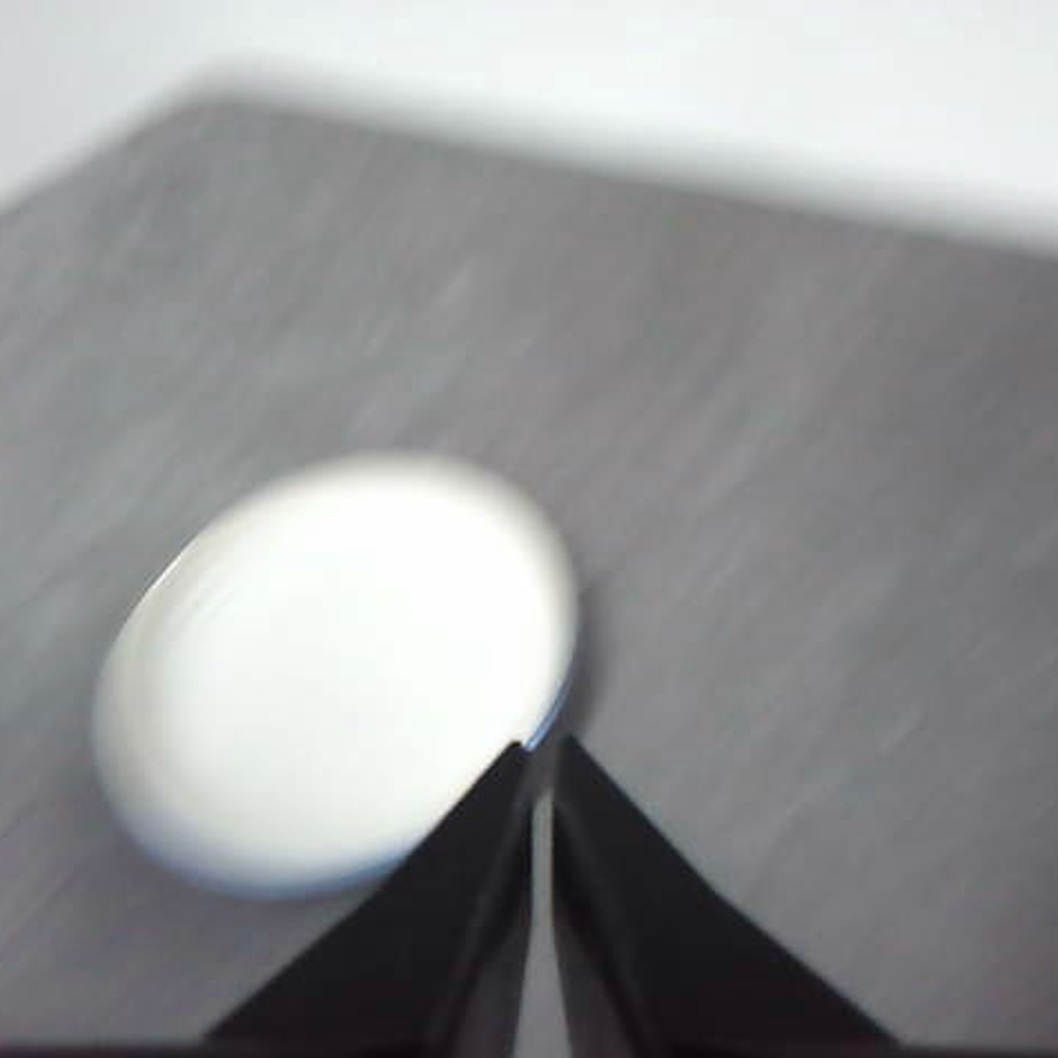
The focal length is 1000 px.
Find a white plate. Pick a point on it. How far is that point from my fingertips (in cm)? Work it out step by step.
Where the fingertips would meet: at (544, 772), depth ≈ 12.3 cm
White plate: at (364, 629), depth ≈ 48.9 cm
Forward = object depth − fingertip depth = 48.9 − 12.3 = 36.6 cm
Right of the fingertips ≈ -8.5 cm
Down from the fingertips ≈ 1.8 cm
Total distance = √(forward² + right² + down²) = √(36.6² + (-8.5)² + 1.8²) = 37.6 cm
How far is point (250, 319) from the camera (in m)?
0.70
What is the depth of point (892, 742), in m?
0.42
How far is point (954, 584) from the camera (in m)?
0.48
